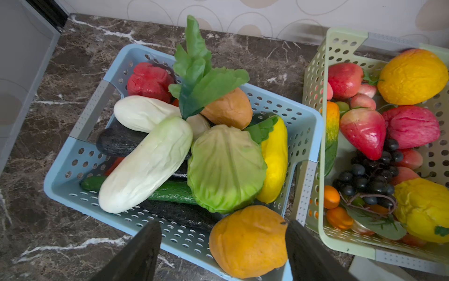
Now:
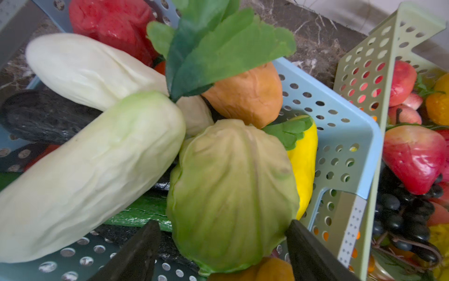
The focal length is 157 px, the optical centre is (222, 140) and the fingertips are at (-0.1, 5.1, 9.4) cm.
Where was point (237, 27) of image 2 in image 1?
[210, 78]
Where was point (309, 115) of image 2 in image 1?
[277, 114]
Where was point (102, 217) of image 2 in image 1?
[155, 183]
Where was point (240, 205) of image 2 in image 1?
[223, 166]
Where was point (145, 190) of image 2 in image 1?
[175, 168]
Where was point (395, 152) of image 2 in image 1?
[348, 130]
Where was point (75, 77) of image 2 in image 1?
[135, 116]
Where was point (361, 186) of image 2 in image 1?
[311, 154]
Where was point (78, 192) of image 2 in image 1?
[145, 168]
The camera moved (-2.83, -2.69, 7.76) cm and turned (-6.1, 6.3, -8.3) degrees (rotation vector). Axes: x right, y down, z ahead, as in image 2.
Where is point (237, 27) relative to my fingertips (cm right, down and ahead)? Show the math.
In image 1: (210, 78)
Lens distortion: small
Corrected for the turn = (210, 78) rotated by (6.1, -6.3, 8.3) degrees = (202, 54)
Disparity in x = 202 - 237 = -35 px
Pixels from centre = 202 - 222 = -20 px
Depth = (focal length * move right - pixels from centre * move ahead) / disparity = (157 * (-2.83) - (-20) * 7.76) / (-35) = (-444.31 - (-155.2)) / (-35) = -289.11 / (-35) = 8.3 cm
Right of the camera ~ 0.8 cm
Down from the camera ~ -5.6 cm
Offset = (right, down, depth) - fingertips = (0.8, -5.6, 8.3) - (-0.1, 5.1, 9.4) = (0.9, -10.7, -1.1) cm
Between the fingers? no
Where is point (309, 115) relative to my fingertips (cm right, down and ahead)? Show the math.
In image 1: (277, 114)
Lens distortion: small
Corrected for the turn = (277, 114) rotated by (6.1, -6.3, 8.3) degrees = (264, 105)
Disparity in x = 264 - 309 = -45 px
Pixels from centre = 264 - 222 = 42 px
Depth = (focal length * move right - pixels from centre * move ahead) / disparity = (157 * (-2.83) - 42 * 7.76) / (-45) = (-444.31 - 325.92) / (-45) = -770.23 / (-45) = 17.1 cm
Right of the camera = (x - centre x) * depth / focal length = (309 - 222) * 17.1 / 157 = 9.5 cm
Down from the camera = (y - centre y) * depth / focal length = (115 - 140) * 17.1 / 157 = -2.7 cm
Offset = (right, down, depth) - fingertips = (9.5, -2.7, 17.1) - (-0.1, 5.1, 9.4) = (9.6, -7.8, 7.7) cm
Between the fingers? no
